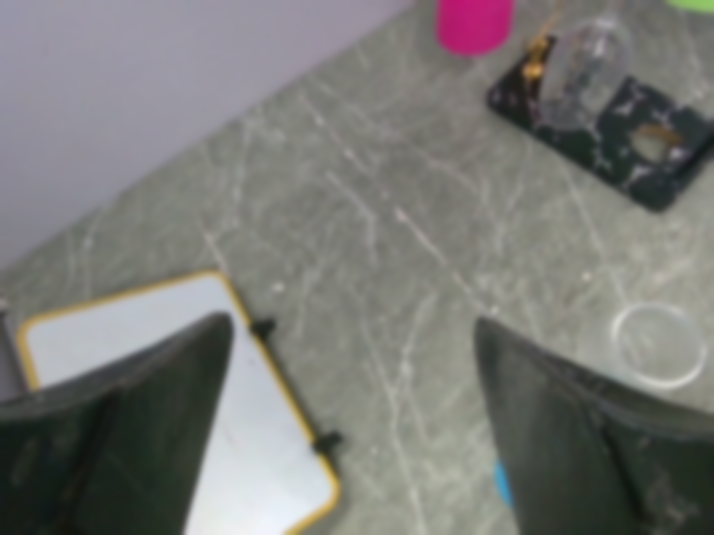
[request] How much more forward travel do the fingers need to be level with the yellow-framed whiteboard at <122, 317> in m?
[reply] 0.173
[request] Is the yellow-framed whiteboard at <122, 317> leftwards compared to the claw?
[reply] yes
